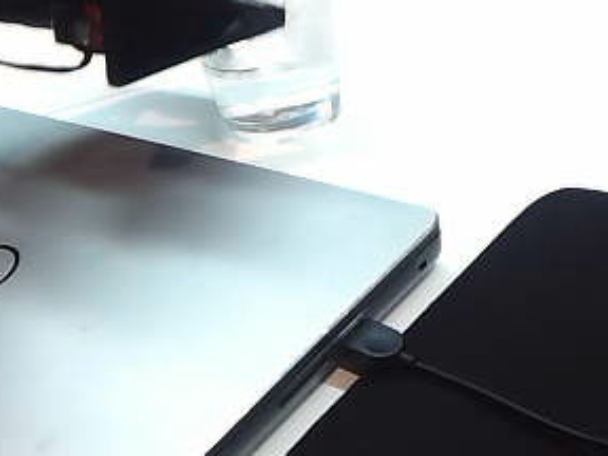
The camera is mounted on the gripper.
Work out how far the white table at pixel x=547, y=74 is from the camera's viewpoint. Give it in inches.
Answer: Estimated at 19in.
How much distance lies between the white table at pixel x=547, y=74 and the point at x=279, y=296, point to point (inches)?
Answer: The distance is about 9in.
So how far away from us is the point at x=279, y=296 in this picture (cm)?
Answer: The depth is 34cm.
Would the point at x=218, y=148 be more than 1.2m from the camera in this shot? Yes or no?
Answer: no
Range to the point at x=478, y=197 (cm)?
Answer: Looks like 41cm.
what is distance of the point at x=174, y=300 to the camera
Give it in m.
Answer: Close to 0.35m.
